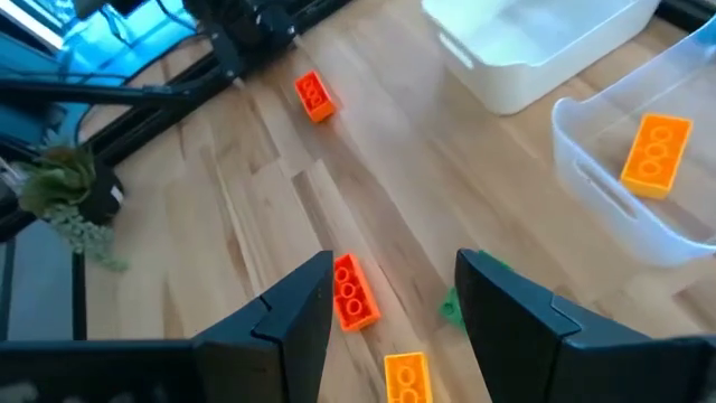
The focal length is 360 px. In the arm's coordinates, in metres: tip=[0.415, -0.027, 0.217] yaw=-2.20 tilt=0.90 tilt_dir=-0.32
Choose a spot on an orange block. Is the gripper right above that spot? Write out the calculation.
Orange block: at (665, 130)
Spot straight below the gripper: (475, 346)
Error right in the picture ≈ 0.172 m
Error up in the picture ≈ 0.153 m
Picture right, in the arm's axes = (cos(yaw), sin(yaw)) = (cos(-2.20), sin(-2.20)) = (-0.589, -0.808)
Picture up, in the arm's axes = (-sin(yaw), cos(yaw)) = (0.808, -0.589)
Move = error right × picture right + error up × picture up = 0.172 × (-0.589, -0.808) + 0.153 × (0.808, -0.589) = (0.022, -0.229) m
Goal = tip + move = (0.415, -0.027) + (0.022, -0.229) = (0.437, -0.256) m
Distance to move = √(0.022² + (-0.229)²) = 0.230 m
Lined up (within 0.02 m)? 0.230 ≥ 0.02, so no
